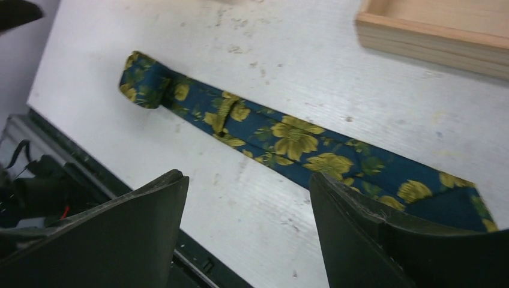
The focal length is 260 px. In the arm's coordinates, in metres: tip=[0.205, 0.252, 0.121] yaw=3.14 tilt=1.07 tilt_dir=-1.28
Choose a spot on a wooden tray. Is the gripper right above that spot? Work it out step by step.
Wooden tray: pixel (448, 32)
Where the gripper would land: (304, 176)
Offset right in the picture: about 0.113 m
Offset up in the picture: about 0.094 m
Picture right, in the arm's axes = (cos(yaw), sin(yaw)) = (cos(3.14), sin(3.14)) = (-1.000, 0.002)
Picture up, in the arm's axes = (-sin(yaw), cos(yaw)) = (-0.002, -1.000)
Move = offset right * picture right + offset up * picture up = 0.113 * (-1.000, 0.002) + 0.094 * (-0.002, -1.000) = (-0.113, -0.094) m
Goal = tip + move = (0.205, 0.252) + (-0.113, -0.094) = (0.092, 0.158) m
Length of the move = sqrt((-0.113)^2 + (-0.094)^2) = 0.147 m
Lined up (within 0.02 m)? 0.147 >= 0.02, so no
